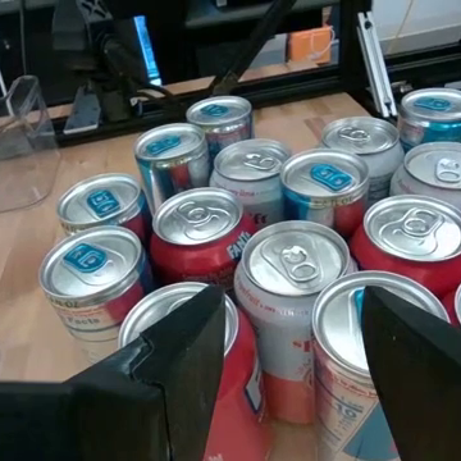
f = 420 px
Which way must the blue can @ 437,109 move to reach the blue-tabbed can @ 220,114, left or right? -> left
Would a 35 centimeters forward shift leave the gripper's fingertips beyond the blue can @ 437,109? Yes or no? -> yes
